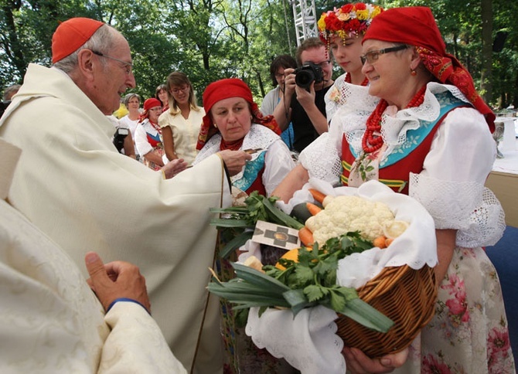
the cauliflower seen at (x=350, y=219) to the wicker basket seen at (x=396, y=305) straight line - 0.23 m
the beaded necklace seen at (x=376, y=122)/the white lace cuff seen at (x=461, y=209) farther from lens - the beaded necklace
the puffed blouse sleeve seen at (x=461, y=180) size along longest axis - 0.33 m
